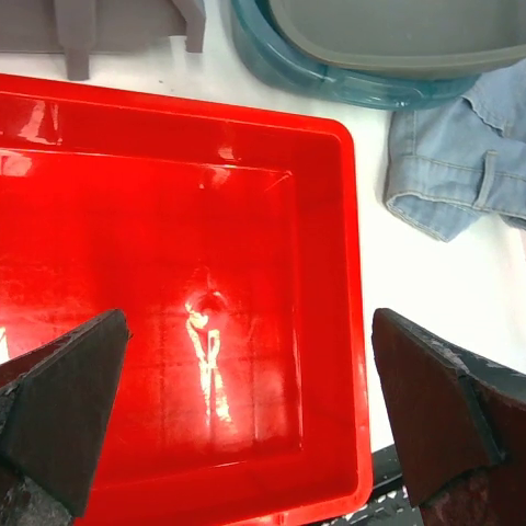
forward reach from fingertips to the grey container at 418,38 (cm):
30.9
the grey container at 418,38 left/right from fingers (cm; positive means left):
-15.0
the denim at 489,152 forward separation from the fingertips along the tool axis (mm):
279
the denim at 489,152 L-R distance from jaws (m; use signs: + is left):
-0.245
